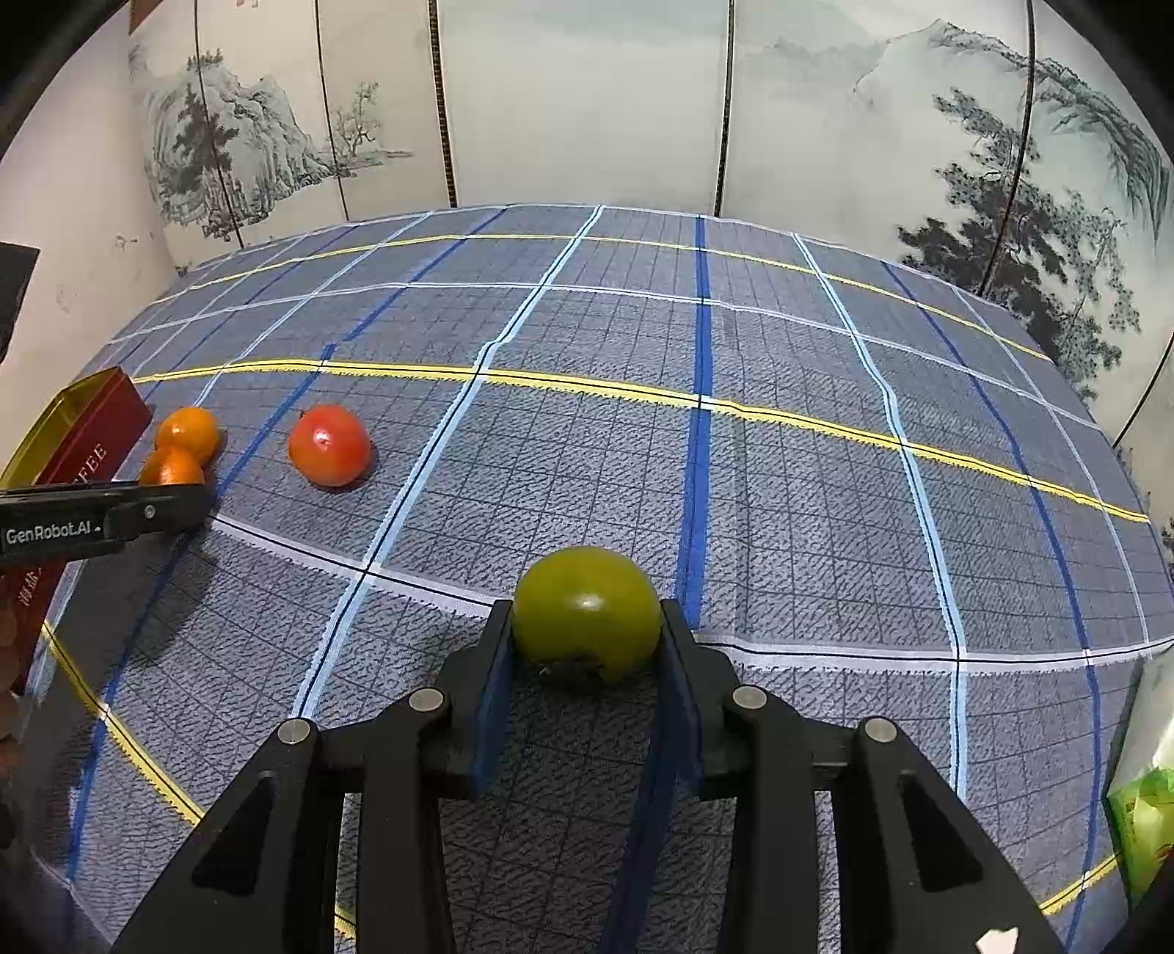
The green fruit @ (585, 604) is the target. Which way does the red tomato @ (328, 442) have to move in the image to reach it, right or left?
a: right
b: left
Answer: a: right
Based on the photo, is the green fruit @ (585, 604) too wide to grip with fingers that open to 7cm?
a: Yes
b: No
Answer: b: No
How does the green fruit @ (585, 604) compare with the red tomato @ (328, 442) in distance from the camera? Choose closer or farther.
a: closer
b: farther
Answer: a: closer
